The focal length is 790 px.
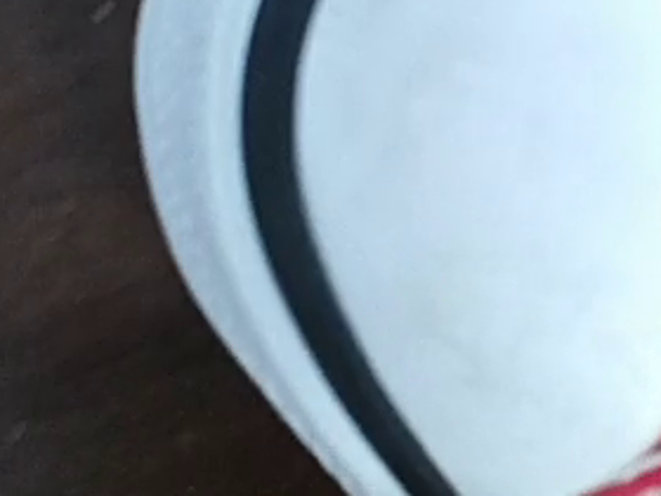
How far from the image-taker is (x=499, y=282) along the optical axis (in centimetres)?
5.2

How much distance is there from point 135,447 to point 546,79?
6.7cm

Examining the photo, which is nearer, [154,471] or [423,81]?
[423,81]

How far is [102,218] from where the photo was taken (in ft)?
0.29

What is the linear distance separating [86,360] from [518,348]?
5.7 cm

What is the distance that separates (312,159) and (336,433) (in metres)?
0.02

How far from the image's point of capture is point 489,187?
51 mm

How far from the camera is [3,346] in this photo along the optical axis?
90 millimetres

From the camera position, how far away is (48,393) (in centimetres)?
9.1

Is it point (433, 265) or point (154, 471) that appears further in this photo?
point (154, 471)

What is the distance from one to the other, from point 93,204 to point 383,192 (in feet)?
0.17

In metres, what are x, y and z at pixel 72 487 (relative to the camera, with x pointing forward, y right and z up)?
(0.093, -0.032, -0.030)

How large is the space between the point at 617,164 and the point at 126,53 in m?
0.06

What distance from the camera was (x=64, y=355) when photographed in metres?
0.09

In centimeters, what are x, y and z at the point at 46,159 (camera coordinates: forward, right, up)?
(8.8, -3.3, 1.0)

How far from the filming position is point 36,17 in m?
0.09

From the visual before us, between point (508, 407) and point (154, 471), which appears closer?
point (508, 407)

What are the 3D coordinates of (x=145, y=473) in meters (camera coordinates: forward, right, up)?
(0.094, -0.023, -0.028)

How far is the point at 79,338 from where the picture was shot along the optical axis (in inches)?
3.57

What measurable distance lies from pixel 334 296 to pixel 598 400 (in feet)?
0.07

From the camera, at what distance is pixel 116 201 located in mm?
90
